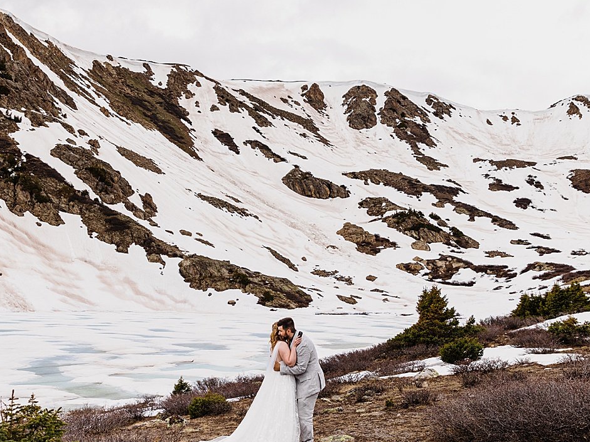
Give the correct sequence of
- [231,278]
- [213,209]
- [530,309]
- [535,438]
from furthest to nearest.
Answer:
[213,209], [231,278], [530,309], [535,438]

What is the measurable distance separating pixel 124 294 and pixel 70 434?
3520 cm

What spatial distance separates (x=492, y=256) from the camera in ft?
239

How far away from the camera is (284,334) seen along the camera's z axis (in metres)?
7.50

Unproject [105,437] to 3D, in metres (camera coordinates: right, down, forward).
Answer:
(-2.79, 3.20, 7.85)

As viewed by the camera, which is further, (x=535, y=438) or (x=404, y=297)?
(x=404, y=297)

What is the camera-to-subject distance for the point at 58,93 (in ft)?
224

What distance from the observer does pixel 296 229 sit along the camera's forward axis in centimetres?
7121

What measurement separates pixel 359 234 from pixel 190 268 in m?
33.5

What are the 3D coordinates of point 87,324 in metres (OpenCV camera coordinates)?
(-11.71, 5.80, 29.69)

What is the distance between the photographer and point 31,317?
32.5 meters

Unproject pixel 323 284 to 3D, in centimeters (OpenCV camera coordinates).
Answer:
(298, 656, 5414)

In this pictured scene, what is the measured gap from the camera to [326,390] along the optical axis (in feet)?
40.1

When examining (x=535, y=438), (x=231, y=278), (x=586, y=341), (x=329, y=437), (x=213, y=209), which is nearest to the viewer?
(x=535, y=438)

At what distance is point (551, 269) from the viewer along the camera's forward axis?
59580 mm

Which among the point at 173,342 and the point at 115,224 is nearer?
the point at 173,342

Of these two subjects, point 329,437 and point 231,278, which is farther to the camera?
point 231,278

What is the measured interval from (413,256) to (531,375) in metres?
61.4

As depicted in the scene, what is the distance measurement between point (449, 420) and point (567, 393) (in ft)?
5.03

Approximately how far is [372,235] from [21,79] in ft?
164

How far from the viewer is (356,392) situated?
1125 centimetres

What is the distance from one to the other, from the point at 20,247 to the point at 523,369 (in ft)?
137

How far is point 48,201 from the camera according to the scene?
47988 mm
